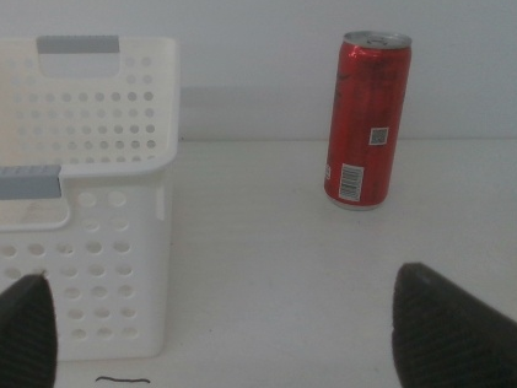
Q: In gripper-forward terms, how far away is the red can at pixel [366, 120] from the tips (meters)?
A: 0.324m
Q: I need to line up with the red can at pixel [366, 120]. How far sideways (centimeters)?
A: 12.4cm to the right
